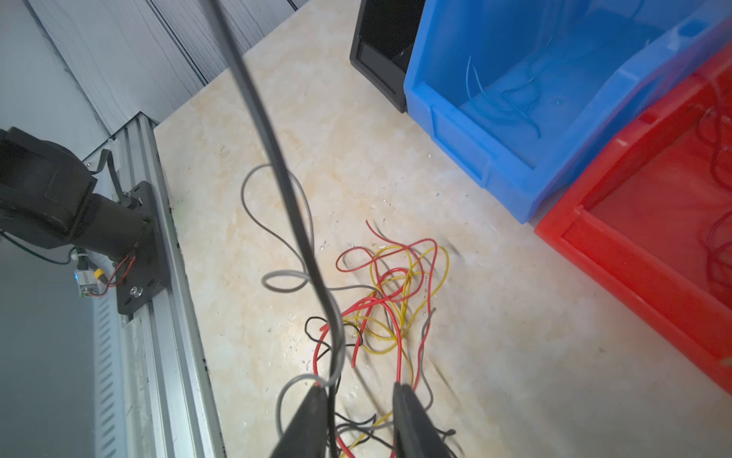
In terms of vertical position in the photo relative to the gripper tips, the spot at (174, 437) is further down.
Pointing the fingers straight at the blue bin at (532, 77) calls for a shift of 17 centimetres to the right and 11 centimetres up.
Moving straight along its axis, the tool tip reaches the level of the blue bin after 24 centimetres.
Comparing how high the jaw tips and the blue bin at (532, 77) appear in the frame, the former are lower.
